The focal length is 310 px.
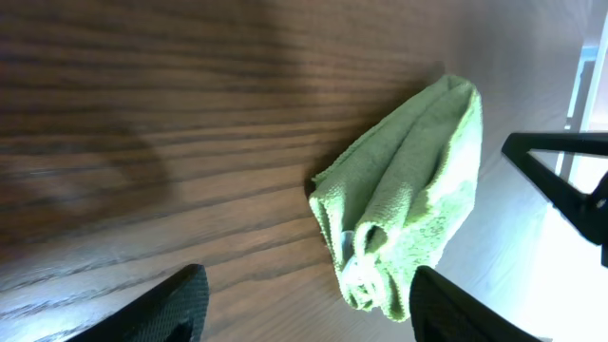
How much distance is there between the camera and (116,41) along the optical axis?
95 millimetres

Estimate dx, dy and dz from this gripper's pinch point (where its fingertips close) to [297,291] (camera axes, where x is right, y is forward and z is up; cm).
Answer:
(-0.4, 8.2, -3.5)

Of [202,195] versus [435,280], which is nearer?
[435,280]

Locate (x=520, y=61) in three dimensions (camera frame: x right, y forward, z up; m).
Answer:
(0.272, 0.389, 0.140)

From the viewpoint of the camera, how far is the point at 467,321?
0.062 metres

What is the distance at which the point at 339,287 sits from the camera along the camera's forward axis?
205mm

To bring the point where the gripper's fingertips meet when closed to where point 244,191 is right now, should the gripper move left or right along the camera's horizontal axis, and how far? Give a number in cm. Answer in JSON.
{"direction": "left", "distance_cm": 2.7}

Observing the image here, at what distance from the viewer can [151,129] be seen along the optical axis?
0.107m

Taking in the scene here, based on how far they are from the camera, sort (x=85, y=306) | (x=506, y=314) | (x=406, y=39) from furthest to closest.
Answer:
(x=506, y=314), (x=406, y=39), (x=85, y=306)

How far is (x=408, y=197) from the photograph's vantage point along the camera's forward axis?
0.155 m

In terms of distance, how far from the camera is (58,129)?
0.089 metres

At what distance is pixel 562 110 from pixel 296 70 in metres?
0.760

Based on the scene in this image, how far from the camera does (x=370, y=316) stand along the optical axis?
244 mm

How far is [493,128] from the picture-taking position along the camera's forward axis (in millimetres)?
367

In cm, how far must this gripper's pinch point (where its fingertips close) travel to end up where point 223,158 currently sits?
6.1

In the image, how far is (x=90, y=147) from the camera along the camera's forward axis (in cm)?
9.6

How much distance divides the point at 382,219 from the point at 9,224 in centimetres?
13.4

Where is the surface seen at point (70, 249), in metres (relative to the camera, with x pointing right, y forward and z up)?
(-0.075, 0.097, -0.025)

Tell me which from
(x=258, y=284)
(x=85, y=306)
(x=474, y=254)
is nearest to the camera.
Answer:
(x=85, y=306)

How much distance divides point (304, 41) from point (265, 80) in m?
0.030

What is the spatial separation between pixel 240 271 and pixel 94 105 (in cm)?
9.2

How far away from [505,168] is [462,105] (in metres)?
0.306

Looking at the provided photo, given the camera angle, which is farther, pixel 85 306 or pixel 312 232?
pixel 312 232

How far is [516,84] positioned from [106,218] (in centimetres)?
46.5

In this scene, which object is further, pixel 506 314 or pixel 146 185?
pixel 506 314

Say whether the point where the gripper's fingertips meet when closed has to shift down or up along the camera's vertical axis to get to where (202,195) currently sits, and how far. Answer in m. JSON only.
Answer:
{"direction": "up", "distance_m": 0.024}

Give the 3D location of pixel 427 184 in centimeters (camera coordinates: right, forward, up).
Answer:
(6.4, 16.2, -0.7)
